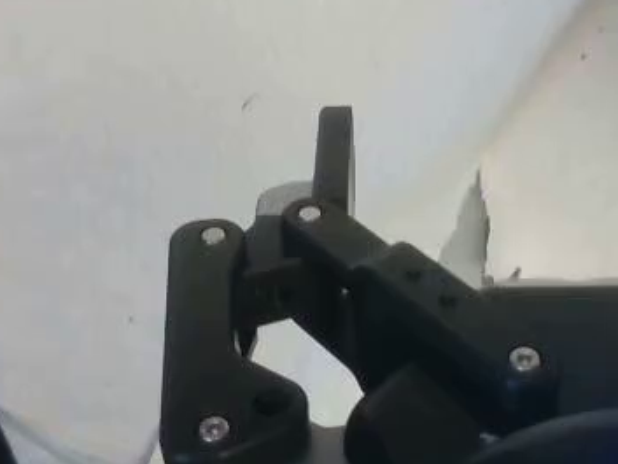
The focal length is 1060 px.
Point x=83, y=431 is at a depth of 87.4 cm.
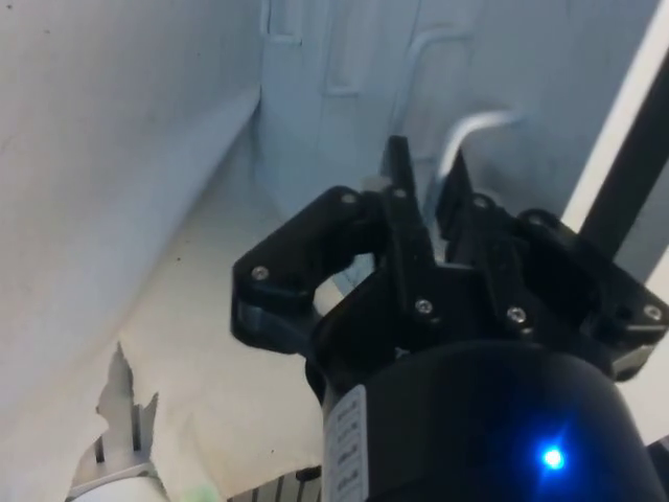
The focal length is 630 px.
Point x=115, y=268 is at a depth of 53.2 cm.
